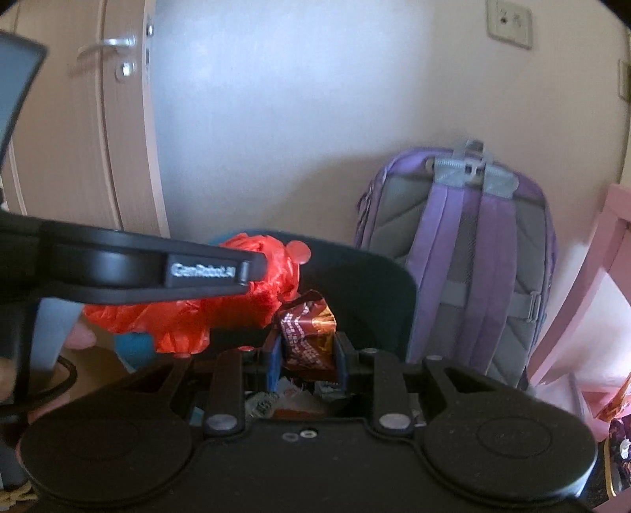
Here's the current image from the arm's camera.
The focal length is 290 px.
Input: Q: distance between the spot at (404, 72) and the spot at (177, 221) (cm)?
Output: 62.9
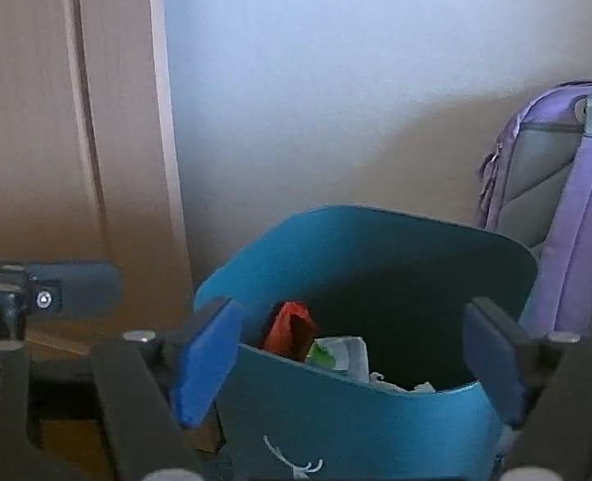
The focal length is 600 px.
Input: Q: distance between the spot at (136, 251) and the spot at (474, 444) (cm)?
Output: 67.6
